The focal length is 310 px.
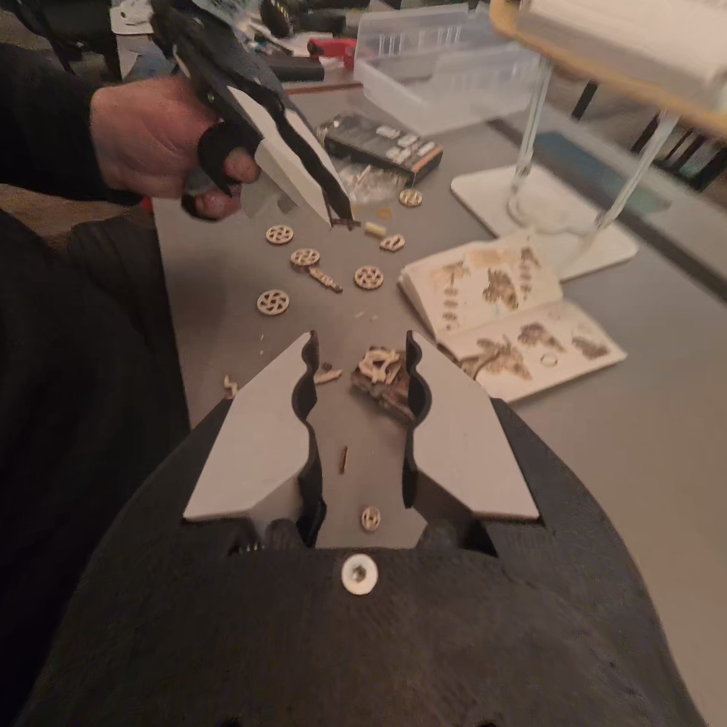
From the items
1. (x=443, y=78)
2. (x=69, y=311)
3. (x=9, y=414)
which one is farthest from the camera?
(x=443, y=78)

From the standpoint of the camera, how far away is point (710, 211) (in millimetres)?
453

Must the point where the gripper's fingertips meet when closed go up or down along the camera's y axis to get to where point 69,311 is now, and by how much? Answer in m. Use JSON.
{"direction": "up", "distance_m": 0.020}

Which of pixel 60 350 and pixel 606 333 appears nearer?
pixel 60 350

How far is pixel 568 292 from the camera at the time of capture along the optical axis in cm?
34.9

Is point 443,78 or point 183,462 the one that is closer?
point 183,462

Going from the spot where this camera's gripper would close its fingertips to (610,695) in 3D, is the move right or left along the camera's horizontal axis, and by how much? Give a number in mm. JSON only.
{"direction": "right", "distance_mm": 31}

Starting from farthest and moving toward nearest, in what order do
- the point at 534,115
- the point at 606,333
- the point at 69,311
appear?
the point at 534,115
the point at 606,333
the point at 69,311

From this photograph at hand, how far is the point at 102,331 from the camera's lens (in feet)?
0.729

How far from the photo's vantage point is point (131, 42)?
0.662 meters

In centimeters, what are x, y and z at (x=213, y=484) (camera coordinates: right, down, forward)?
(-3.3, 2.7, 6.7)

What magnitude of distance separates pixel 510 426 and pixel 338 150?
0.514 metres

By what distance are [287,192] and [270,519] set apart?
0.208 metres

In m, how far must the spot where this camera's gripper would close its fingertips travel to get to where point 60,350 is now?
0.183

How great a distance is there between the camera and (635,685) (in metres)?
0.039

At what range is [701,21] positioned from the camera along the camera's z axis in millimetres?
234

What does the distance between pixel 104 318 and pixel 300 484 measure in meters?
0.251

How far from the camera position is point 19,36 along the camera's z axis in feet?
7.348

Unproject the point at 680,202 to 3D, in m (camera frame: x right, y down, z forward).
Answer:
(0.482, -0.245, 0.463)

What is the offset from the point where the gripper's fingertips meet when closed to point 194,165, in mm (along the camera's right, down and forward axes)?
(-132, -139, 85)

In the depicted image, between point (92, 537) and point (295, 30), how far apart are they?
1.043 meters

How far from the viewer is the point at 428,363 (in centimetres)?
10.8

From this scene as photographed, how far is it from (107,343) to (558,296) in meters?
0.423

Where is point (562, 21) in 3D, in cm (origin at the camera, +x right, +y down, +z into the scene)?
(17.8, -30.7, 27.3)

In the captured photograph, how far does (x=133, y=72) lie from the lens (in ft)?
1.877

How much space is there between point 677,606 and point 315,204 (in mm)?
360

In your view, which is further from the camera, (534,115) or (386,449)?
(534,115)
